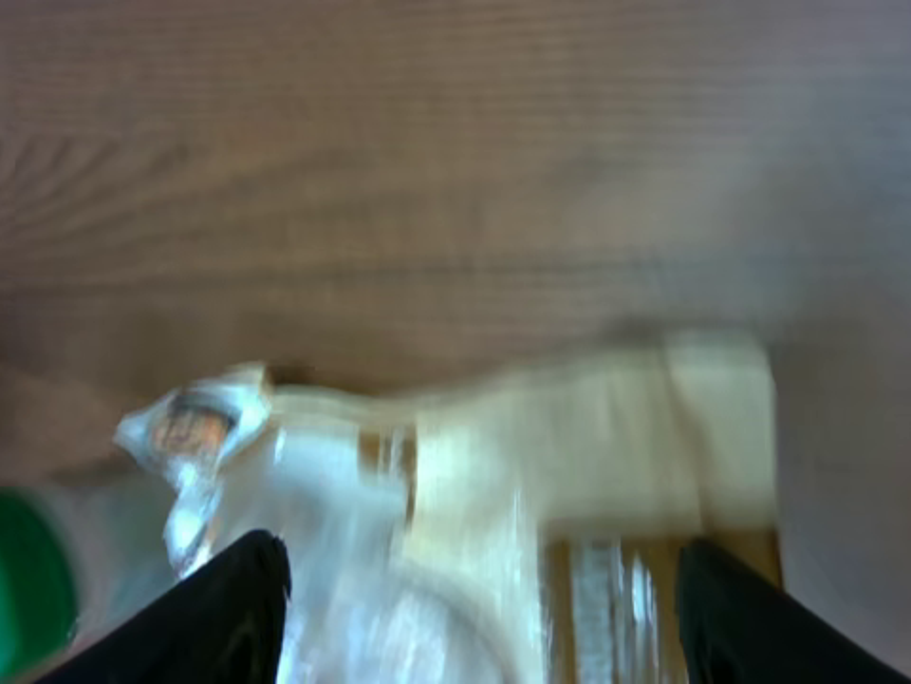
**Question:** Which way — right or left — should the gripper move to back off from the bottle near (35, 559)?
A) right B) left
**Answer:** A

**Question:** Would 50 millimetres of travel straight ahead put the fingertips further forward than the bottle near (35, 559)?
A) No B) Yes
**Answer:** A

